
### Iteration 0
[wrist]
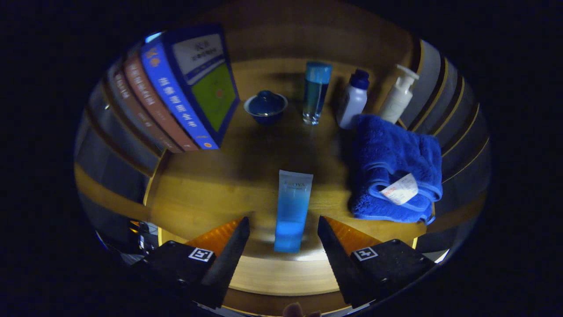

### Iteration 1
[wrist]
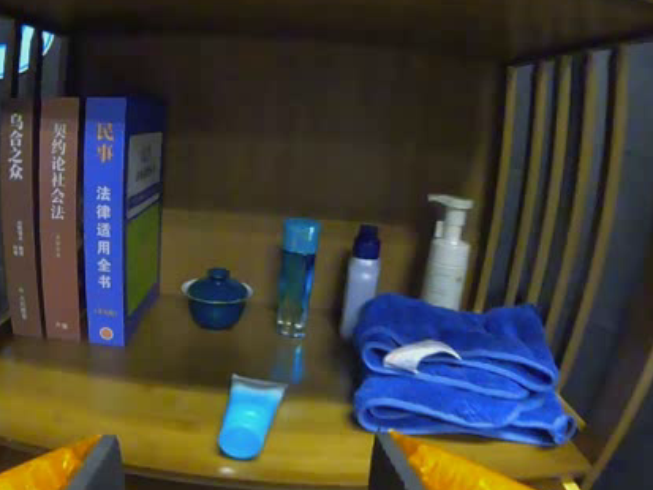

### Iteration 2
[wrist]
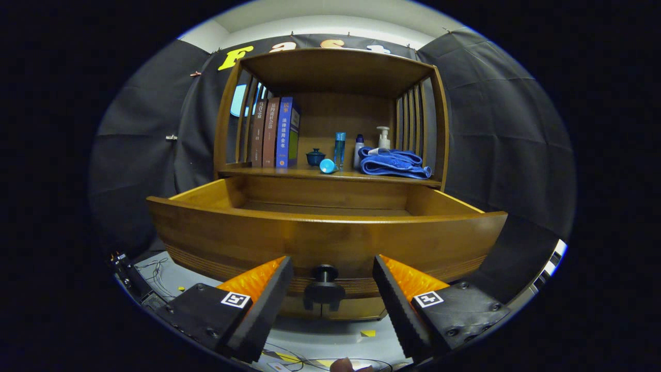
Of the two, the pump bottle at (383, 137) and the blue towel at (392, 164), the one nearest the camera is the blue towel.
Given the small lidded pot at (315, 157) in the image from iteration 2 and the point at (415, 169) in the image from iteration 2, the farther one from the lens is the small lidded pot at (315, 157) in the image from iteration 2.
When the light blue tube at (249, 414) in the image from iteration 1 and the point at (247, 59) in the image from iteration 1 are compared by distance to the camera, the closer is the light blue tube at (249, 414) in the image from iteration 1.
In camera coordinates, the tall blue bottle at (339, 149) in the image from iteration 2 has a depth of 56.4 cm.
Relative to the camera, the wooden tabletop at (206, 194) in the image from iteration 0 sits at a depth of 19.5 cm.
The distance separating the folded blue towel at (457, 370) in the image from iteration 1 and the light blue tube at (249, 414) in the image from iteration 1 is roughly 15.6 cm.
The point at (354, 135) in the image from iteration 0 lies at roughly 24.9 cm from the camera.
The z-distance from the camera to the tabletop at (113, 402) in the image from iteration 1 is 36.1 cm.
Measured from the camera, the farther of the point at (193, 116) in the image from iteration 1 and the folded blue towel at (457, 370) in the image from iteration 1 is the point at (193, 116) in the image from iteration 1.
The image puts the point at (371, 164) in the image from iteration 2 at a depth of 40.0 cm.
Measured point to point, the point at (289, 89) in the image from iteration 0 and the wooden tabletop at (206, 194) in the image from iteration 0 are 28.2 cm apart.
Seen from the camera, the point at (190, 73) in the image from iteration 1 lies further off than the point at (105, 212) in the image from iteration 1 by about 13.3 cm.
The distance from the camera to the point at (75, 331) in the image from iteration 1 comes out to 45.1 cm.
